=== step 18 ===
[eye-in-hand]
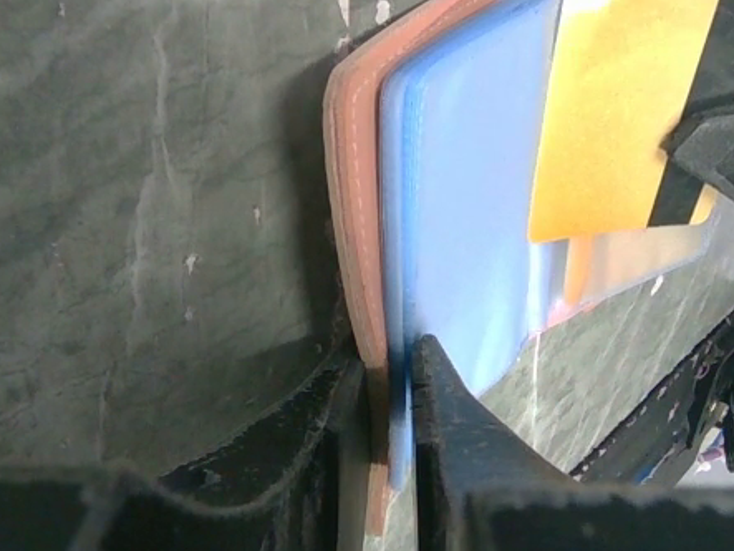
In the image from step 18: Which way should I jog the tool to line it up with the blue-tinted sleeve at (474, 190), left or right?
right
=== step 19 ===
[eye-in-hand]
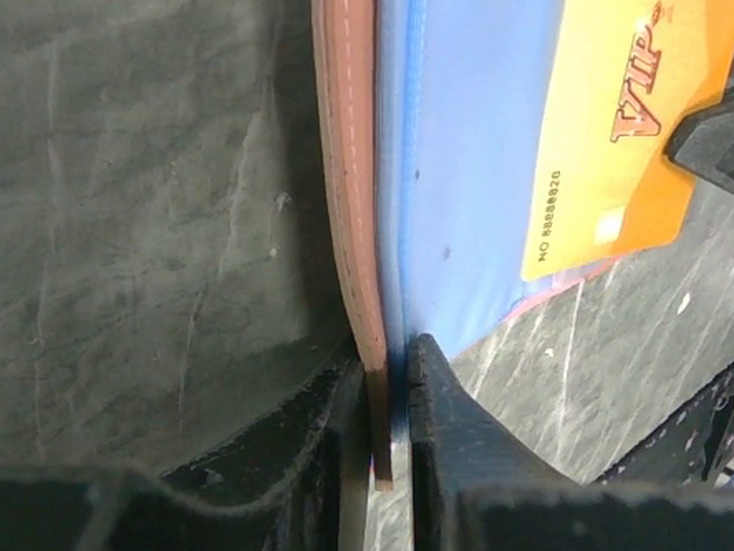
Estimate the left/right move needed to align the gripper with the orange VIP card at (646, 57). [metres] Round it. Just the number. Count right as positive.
0.06
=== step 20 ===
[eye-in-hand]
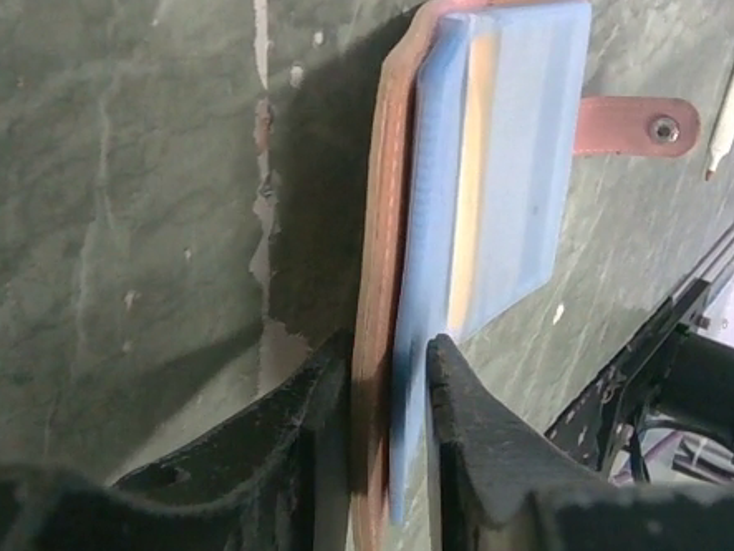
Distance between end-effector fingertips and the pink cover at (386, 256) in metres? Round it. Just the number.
0.02
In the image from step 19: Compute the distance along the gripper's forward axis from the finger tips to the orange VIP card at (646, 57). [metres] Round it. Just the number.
0.06
